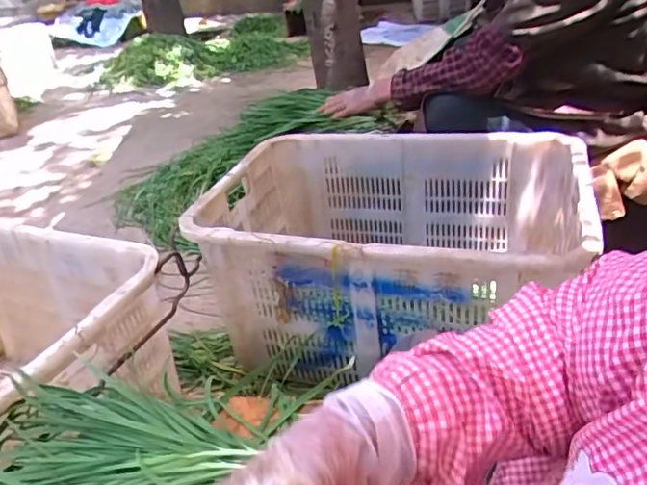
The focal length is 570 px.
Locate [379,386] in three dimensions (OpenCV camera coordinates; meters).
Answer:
(0.034, 0.086, 0.339)

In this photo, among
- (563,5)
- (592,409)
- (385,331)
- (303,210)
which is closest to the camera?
(592,409)

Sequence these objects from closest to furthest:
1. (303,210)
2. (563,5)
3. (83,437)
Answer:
(83,437) < (563,5) < (303,210)

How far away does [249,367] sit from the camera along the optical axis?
1098mm

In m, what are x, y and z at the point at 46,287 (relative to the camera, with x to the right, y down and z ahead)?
(-0.523, 0.085, 1.067)

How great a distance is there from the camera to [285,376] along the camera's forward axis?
1026 mm

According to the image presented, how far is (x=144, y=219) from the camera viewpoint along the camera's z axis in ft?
5.544

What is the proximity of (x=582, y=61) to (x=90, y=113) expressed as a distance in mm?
2065

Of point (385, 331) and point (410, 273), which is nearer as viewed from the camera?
point (410, 273)

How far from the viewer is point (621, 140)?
114.7 cm

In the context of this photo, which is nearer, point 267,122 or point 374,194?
point 374,194

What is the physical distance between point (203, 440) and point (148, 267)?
0.361 meters

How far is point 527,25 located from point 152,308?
83.5 centimetres

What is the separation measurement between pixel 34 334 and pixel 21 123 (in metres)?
1.563

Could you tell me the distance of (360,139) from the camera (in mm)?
1178

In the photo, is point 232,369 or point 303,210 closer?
point 232,369

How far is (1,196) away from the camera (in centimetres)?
190.4

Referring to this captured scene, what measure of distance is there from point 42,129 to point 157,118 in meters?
0.472

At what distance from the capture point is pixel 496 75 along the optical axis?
109.7 cm

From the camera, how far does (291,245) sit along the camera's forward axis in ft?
2.838

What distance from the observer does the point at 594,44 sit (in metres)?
1.088

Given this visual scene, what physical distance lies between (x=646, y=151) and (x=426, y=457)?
3.484 ft

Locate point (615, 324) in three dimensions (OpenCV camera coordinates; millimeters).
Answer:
(162, 46, 313)
